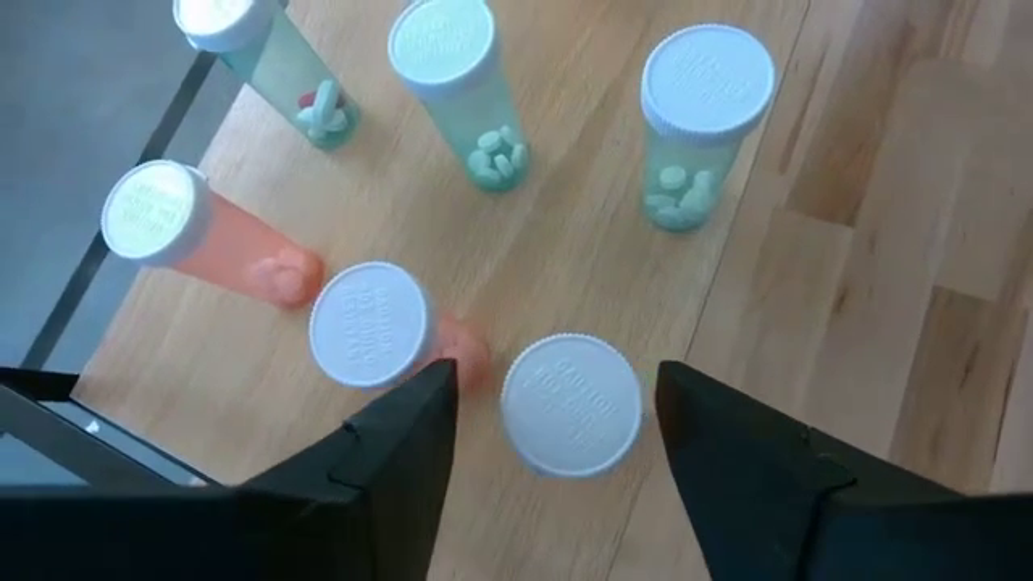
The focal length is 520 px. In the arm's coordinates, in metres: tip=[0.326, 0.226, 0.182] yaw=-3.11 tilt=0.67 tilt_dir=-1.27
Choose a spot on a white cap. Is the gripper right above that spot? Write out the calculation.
White cap: pixel (572, 392)
Where the gripper would land: (568, 385)
Gap right in the picture ≈ 0.002 m
Gap up in the picture ≈ -0.003 m
Picture right, in the arm's axes = (cos(yaw), sin(yaw)) = (cos(-3.11), sin(-3.11)) = (-1.000, -0.032)
Picture up, in the arm's axes = (-sin(yaw), cos(yaw)) = (0.032, -1.000)
Move = gap right * picture right + gap up * picture up = 0.002 * (-1.000, -0.032) + (-0.003) * (0.032, -1.000) = (-0.002, 0.003) m
New position = tip + move = (0.326, 0.226) + (-0.002, 0.003) = (0.324, 0.229) m
Distance to move = sqrt((-0.002)^2 + 0.003^2) = 0.004 m
Lined up (within 0.02 m)? 0.004 < 0.02, so yes
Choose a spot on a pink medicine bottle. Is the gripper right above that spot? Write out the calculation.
Pink medicine bottle: pixel (173, 226)
Where the gripper would land: (568, 385)
Gap right in the picture ≈ -0.092 m
Gap up in the picture ≈ 0.038 m
Picture right, in the arm's axes = (cos(yaw), sin(yaw)) = (cos(-3.11), sin(-3.11)) = (-1.000, -0.032)
Picture up, in the arm's axes = (-sin(yaw), cos(yaw)) = (0.032, -1.000)
Move = gap right * picture right + gap up * picture up = -0.092 * (-1.000, -0.032) + 0.038 * (0.032, -1.000) = (0.093, -0.035) m
New position = tip + move = (0.326, 0.226) + (0.093, -0.035) = (0.419, 0.191) m
Distance to move = sqrt(0.093^2 + (-0.035)^2) = 0.099 m
Lined up (within 0.02 m)? 0.099 >= 0.02, so no
